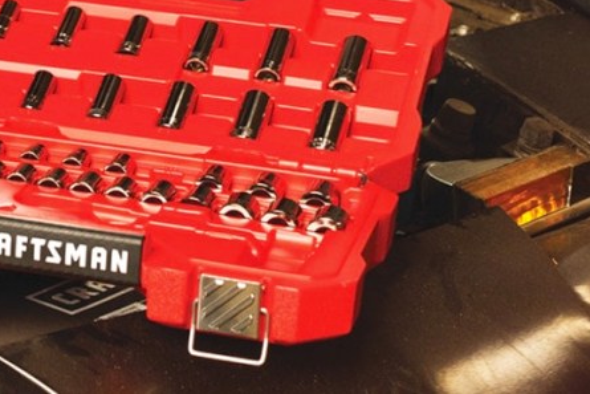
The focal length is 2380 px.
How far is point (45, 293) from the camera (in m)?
1.463
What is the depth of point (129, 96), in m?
1.492
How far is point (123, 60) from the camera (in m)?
1.506
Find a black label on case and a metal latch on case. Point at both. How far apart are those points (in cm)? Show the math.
Black label on case: pixel (47, 247), depth ≈ 132.0 cm
Metal latch on case: pixel (230, 316), depth ≈ 128.6 cm
Offset in the image plane ≈ 10.3 cm
Depth offset = 132.0 − 128.6 = 3.4 cm
Straight-line distance = √(offset in the image plane² + depth offset²) = √(10.3² + 3.4²) = 10.8 cm
